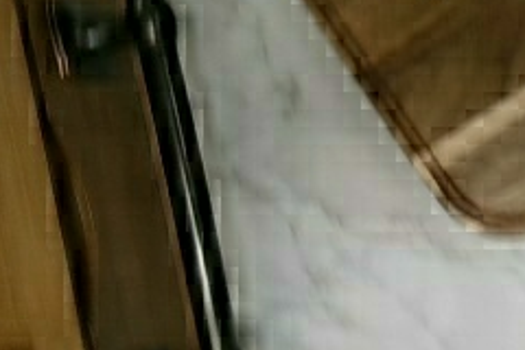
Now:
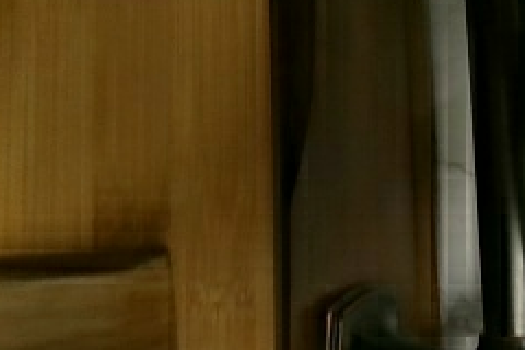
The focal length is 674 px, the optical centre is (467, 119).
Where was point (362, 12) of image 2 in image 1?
[125, 218]
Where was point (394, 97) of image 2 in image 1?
[158, 248]
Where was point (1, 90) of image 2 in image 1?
out of view
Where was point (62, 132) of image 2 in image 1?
out of view
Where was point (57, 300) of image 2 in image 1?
out of view
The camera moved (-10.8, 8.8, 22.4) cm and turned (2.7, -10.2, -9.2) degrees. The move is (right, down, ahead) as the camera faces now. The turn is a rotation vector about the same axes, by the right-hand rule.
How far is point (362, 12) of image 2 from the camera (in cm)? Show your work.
Match in image 1: (125, 218)
Lens distortion: small
Corrected for the turn = (125, 218) rotated by (-2.7, 10.2, 9.2) degrees = (250, 199)
Disparity in y = 199 − 12 = 187 px
Pixels from centre = 199 − 119 = 80 px
Depth = (focal length × move down − pixels from centre × move ahead) / disparity = (674 × 8.8 − 80 × 22.4) / 187 = (5931.2 − 1792) / 187 = 4139.2 / 187 = 22.1 cm
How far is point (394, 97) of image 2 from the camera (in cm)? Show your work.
Match in image 1: (158, 248)
Lens distortion: small
Corrected for the turn = (158, 248) rotated by (-2.7, 10.2, 9.2) degrees = (274, 233)
Disparity in y = 233 − 97 = 136 px
Pixels from centre = 233 − 119 = 114 px
Depth = (focal length × move down − pixels from centre × move ahead) / disparity = (674 × 8.8 − 114 × 22.4) / 136 = (5931.2 − 2553.6) / 136 = 3377.6 / 136 = 24.8 cm
